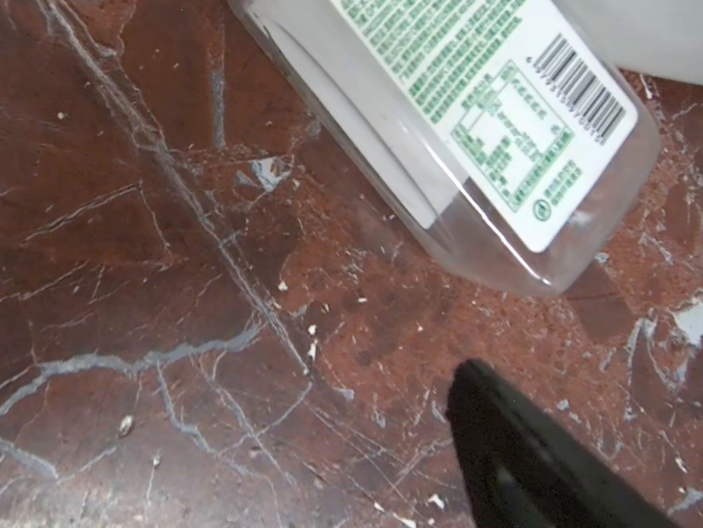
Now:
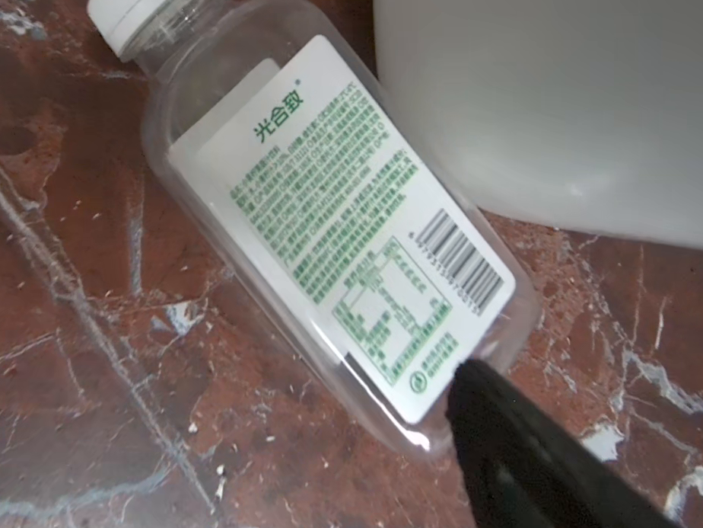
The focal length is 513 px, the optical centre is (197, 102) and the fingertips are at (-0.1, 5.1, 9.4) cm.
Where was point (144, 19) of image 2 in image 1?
out of view
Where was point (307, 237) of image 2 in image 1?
[421, 55]
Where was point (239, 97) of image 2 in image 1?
out of view
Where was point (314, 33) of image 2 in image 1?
out of view
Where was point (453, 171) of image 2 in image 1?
[565, 0]
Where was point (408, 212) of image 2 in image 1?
[525, 36]
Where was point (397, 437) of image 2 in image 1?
[514, 274]
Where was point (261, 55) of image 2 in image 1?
out of view
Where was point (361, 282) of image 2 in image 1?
[478, 105]
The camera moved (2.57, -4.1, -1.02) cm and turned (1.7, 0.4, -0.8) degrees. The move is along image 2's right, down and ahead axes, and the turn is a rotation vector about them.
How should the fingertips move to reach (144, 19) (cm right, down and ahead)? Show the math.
In image 1: out of view, so can't triangulate
Depth by eye: about 14.2 cm
Right of the camera: about -1.5 cm
Down from the camera: about -2.1 cm
From the fingertips = (right, down, depth) - fingertips = (-1.5, -2.1, 14.2) - (-0.1, 5.1, 9.4) = (-1.4, -7.2, 4.8) cm
Between the fingers? no
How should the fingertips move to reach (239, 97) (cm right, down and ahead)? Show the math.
In image 1: out of view, so can't triangulate
Depth by eye: about 14.0 cm
Right of the camera = (x - centre x) * depth / focal length = (239 - 197) * 14.0 / 513 = 1.1 cm
Down from the camera = (y - centre y) * depth / focal length = (97 - 102) * 14.0 / 513 = -0.1 cm
From the fingertips = (right, down, depth) - fingertips = (1.1, -0.1, 14.0) - (-0.1, 5.1, 9.4) = (1.2, -5.2, 4.6) cm
Between the fingers? no
